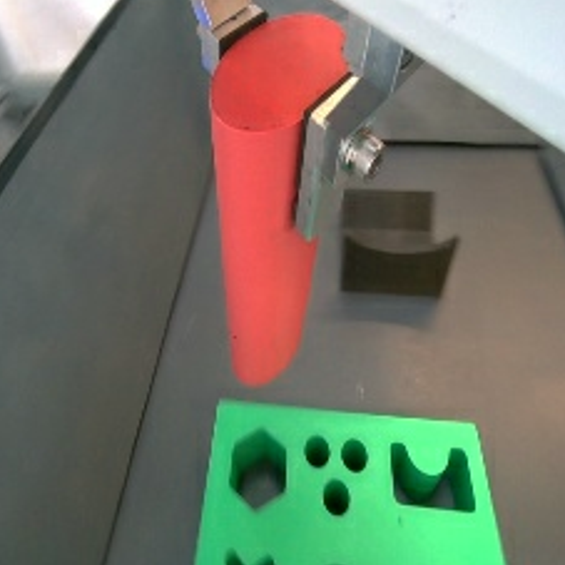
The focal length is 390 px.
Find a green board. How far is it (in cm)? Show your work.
Pixel: (404, 479)
Edges: (207, 484), (486, 484)
Apparent span = 486 - 207 = 279 px
Physical span ~ 22.7 cm
Distance = focal length * physical span / apparent span = 390 * 22.7 / 279 = 31.7 cm
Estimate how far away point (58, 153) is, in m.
0.444
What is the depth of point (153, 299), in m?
0.475
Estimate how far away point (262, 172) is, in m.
0.125
